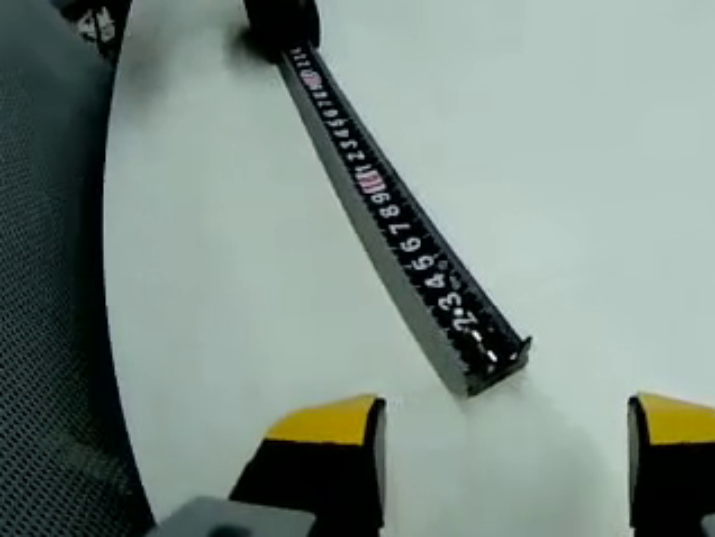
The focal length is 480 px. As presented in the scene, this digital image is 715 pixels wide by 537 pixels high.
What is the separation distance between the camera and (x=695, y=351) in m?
0.144

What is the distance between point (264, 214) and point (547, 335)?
0.138m

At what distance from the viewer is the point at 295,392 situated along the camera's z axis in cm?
17.6

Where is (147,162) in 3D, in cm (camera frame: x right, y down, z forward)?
(-13.4, -5.6, 27.0)

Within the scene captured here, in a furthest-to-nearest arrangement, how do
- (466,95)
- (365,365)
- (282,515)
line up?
(466,95), (365,365), (282,515)

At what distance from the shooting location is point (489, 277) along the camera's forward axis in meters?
0.183

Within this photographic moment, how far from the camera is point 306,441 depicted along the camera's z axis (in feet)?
0.319

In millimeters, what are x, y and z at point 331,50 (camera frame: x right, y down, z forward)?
(-24, -142, 296)

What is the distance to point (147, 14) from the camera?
0.418m

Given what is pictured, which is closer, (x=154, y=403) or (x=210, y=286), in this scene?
(x=154, y=403)

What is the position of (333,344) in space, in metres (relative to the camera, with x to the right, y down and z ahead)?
(-0.010, 0.029, 0.183)

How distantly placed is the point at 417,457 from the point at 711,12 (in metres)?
0.383

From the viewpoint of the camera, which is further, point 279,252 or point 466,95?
point 466,95

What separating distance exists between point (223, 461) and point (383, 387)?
2.72 inches

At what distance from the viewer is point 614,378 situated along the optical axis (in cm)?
14.9

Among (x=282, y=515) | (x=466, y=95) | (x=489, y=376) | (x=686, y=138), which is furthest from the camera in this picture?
(x=466, y=95)

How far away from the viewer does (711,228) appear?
0.167 meters

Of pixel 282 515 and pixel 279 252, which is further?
pixel 279 252

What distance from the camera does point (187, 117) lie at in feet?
0.936

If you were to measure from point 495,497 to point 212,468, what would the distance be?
0.335 feet

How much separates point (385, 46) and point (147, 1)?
34.3cm

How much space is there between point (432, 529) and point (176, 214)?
0.187 metres

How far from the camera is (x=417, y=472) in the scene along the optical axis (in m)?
0.150
